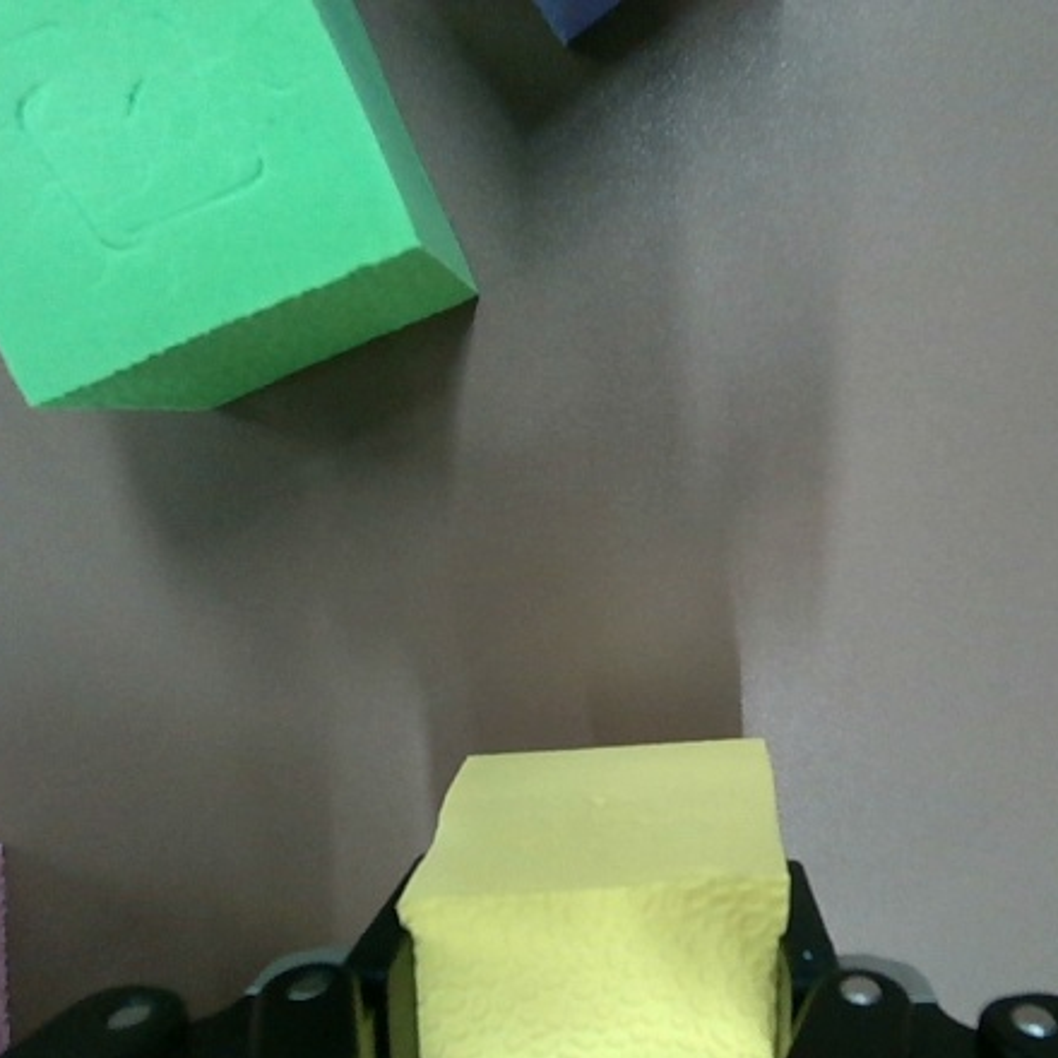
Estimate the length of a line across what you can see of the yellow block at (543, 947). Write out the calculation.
Physical size ≈ 4.8 cm
Edges: (417, 947), (775, 947)
Size in pixels = 775 - 417 = 358 px
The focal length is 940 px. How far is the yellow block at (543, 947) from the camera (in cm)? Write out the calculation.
Distance = focal length × physical size / size in pixels = 940 × 4.8 / 358 = 12.6 cm
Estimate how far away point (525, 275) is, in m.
0.186
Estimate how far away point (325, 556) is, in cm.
19.4
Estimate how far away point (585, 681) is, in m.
0.202
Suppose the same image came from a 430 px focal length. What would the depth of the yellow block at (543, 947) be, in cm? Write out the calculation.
Distance = focal length × physical size / size in pixels = 430 × 4.8 / 358 = 5.8 cm
